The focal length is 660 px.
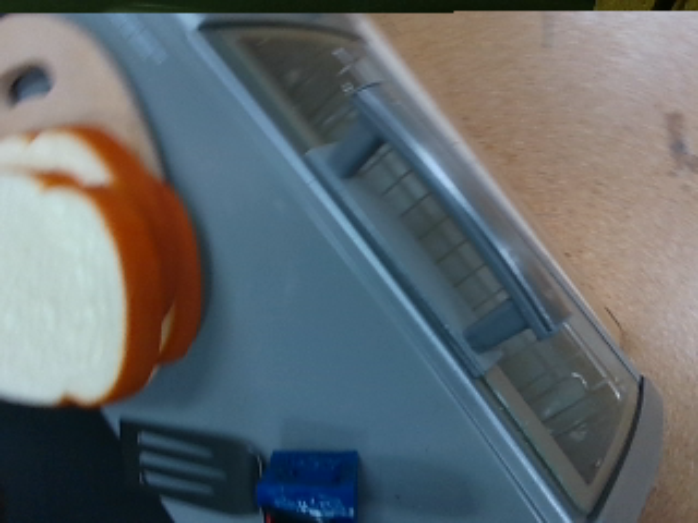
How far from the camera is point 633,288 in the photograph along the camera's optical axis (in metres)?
0.495

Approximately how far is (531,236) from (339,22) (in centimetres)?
19.4

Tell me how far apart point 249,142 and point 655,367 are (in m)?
0.352

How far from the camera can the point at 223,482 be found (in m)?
0.345

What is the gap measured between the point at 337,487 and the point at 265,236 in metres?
0.119

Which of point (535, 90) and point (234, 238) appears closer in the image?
point (234, 238)

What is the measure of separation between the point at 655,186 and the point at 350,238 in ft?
0.927

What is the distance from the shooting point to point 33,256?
27.3 cm

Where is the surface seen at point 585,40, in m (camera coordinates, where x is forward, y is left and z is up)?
(0.489, -0.164, 0.160)

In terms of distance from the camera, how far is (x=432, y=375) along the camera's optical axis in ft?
0.982

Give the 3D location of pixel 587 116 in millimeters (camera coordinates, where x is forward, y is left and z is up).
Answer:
(494, -168, 106)

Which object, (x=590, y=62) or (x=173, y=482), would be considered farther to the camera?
(x=590, y=62)

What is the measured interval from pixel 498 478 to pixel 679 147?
0.987 feet

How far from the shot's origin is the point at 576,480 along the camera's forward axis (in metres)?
0.300

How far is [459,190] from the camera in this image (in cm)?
27.6

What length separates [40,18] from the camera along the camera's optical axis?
0.328 meters

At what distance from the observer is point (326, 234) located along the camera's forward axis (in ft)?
1.013

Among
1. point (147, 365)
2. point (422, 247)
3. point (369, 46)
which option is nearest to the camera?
point (147, 365)

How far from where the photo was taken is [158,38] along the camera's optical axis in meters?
0.319

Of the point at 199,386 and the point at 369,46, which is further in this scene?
the point at 369,46

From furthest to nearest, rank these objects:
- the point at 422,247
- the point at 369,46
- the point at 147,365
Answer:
1. the point at 369,46
2. the point at 422,247
3. the point at 147,365

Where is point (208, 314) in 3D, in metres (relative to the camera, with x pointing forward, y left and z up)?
(0.337, 0.077, -0.028)

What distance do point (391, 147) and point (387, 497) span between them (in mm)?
163
